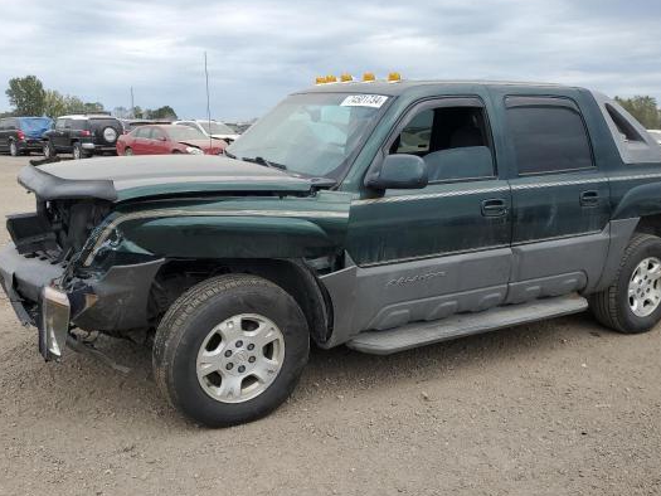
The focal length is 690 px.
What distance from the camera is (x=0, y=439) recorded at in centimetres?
354

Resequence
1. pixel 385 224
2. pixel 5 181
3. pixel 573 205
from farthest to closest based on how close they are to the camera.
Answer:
pixel 5 181, pixel 573 205, pixel 385 224

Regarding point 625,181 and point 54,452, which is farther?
point 625,181

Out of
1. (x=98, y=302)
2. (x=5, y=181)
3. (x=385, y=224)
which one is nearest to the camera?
(x=98, y=302)

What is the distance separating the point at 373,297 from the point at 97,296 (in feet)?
4.87

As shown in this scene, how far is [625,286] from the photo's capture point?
16.9ft

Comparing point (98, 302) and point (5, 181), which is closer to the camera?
point (98, 302)

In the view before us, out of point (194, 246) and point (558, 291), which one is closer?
point (194, 246)

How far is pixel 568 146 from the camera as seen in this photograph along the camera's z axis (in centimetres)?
478

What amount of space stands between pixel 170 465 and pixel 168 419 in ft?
1.55

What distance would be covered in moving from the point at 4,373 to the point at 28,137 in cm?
2691

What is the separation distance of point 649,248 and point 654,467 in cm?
231

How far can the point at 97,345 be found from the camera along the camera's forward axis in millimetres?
4768

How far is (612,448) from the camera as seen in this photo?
3.50 metres

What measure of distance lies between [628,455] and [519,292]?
1.39 metres

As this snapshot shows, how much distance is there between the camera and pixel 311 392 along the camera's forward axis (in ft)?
13.6

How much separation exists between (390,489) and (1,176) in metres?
18.7

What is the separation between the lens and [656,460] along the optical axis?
133 inches

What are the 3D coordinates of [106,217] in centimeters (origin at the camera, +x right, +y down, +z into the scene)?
(-108, -15, 340)

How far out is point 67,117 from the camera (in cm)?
2522

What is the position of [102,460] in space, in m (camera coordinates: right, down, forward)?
(-1.10, 1.02, 3.36)

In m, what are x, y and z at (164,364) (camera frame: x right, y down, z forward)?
(-0.82, 0.57, 3.44)

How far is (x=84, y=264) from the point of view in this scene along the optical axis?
3.39 m
